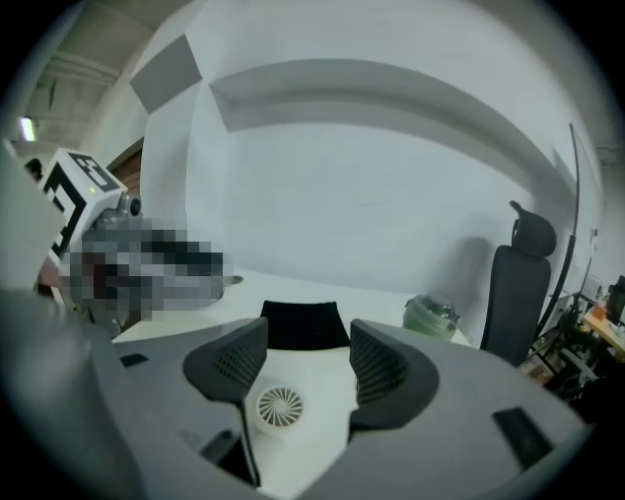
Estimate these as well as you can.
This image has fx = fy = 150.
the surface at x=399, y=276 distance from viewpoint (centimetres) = 54
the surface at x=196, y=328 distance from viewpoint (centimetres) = 26
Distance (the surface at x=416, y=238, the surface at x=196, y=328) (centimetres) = 72
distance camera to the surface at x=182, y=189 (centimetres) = 38
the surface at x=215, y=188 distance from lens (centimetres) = 51
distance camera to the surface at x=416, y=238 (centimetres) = 49
